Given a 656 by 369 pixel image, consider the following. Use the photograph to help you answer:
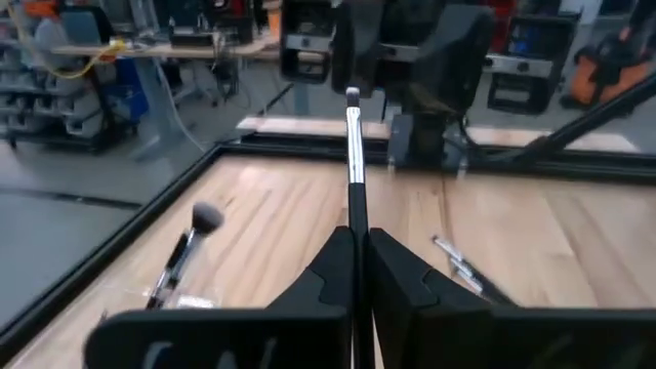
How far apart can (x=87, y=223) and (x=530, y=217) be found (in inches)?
83.22

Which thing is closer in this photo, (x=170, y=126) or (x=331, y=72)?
(x=331, y=72)

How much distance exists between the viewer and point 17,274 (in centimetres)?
151.0

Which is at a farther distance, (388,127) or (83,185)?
(83,185)

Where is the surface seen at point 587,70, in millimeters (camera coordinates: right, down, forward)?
(2074, -947, 2649)

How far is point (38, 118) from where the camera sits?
248.2 centimetres

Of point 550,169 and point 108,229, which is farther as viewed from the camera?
point 108,229

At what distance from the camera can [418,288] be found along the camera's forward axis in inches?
2.60

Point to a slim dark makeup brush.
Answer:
(356, 174)

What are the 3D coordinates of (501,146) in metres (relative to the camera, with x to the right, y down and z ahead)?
(0.277, -0.067, 0.536)

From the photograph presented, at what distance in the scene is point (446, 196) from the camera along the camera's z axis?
468 mm

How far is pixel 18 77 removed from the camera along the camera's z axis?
7.405 ft

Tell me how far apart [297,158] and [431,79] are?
1.279 feet

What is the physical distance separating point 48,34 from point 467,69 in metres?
2.70

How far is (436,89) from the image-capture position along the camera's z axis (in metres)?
0.21

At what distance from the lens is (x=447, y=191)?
48.0cm

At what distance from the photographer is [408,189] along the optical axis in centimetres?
48.7

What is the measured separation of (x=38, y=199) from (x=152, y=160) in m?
0.68
